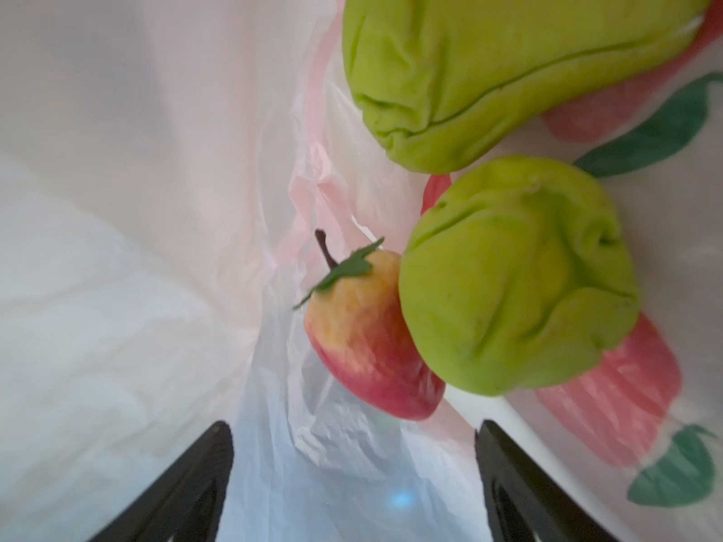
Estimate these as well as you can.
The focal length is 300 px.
### left or right to line up w/ the green pear at pixel (520, 292)?
right

### To center the gripper's aim on the green pear at pixel (520, 292), which vertical direction in the camera picture?
up

